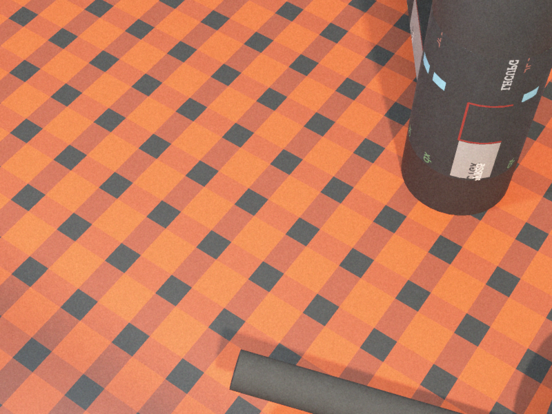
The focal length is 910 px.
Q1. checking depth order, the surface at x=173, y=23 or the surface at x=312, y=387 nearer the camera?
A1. the surface at x=312, y=387

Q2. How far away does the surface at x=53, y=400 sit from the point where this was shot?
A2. 0.539 m

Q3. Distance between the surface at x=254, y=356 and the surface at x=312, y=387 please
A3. 0.034 m

